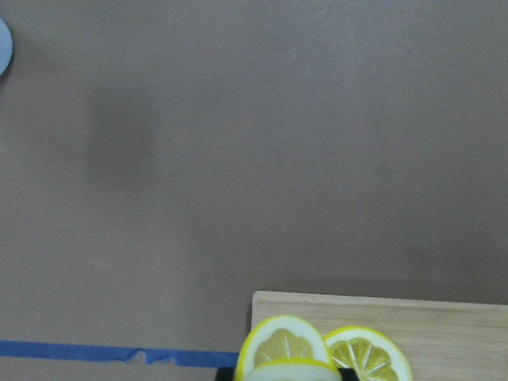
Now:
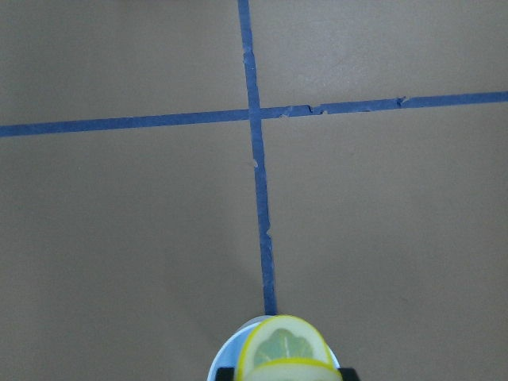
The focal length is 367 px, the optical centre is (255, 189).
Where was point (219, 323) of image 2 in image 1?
out of view
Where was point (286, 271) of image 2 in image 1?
out of view
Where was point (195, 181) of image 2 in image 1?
out of view
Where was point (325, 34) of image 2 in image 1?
out of view
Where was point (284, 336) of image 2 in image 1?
moved
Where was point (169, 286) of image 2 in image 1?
out of view
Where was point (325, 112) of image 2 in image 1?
out of view
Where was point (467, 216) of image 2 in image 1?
out of view
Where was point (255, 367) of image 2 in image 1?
moved
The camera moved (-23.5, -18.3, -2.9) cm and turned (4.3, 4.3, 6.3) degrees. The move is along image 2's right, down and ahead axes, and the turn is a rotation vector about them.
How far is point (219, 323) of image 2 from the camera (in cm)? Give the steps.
Match in image 1: out of view, so can't triangulate
Depth ≈ 28.5 cm
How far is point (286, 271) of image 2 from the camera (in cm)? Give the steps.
Match in image 1: out of view, so can't triangulate
Depth ≈ 29.3 cm
